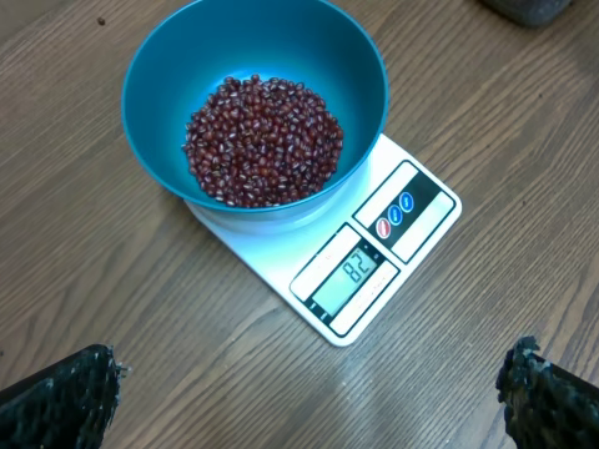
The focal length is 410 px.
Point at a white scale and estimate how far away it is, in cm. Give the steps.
Position in the image: (336, 253)
Opposite edges: (264, 279), (393, 142)
Size in pixels = √((393 − 264)² + (279 − 142)²) = 188 px
True size ≈ 15.1 cm
Distance = focal length × true size ÷ size in pixels = 410 × 15.1 ÷ 188 = 32.9 cm
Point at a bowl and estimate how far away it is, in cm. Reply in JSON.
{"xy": [292, 39], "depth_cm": 30.8}
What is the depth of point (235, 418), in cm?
28.6
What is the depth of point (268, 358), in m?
0.298
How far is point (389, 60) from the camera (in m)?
0.385
